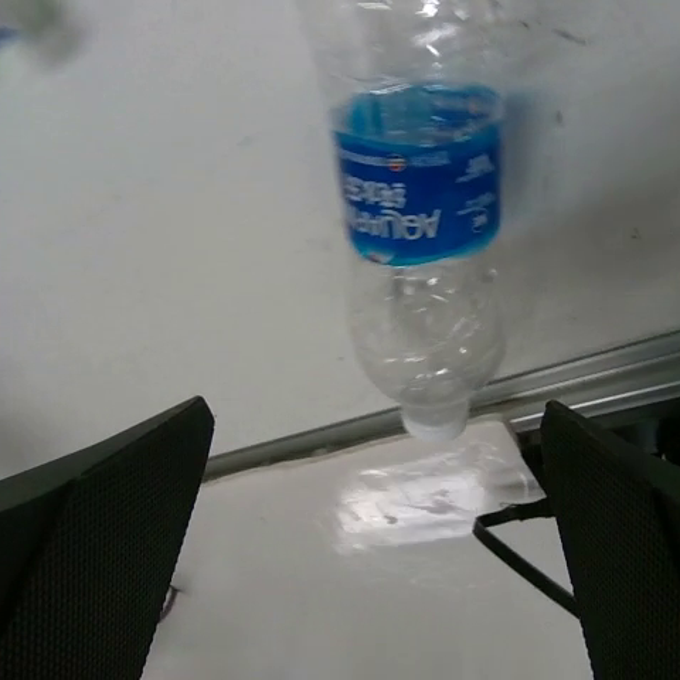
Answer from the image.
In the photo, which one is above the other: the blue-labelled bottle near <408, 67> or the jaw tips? The blue-labelled bottle near <408, 67> appears above the jaw tips in the photo.
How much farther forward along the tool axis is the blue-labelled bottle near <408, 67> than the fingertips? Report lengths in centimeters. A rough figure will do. Close to 13 cm.
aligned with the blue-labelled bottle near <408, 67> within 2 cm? Nope.
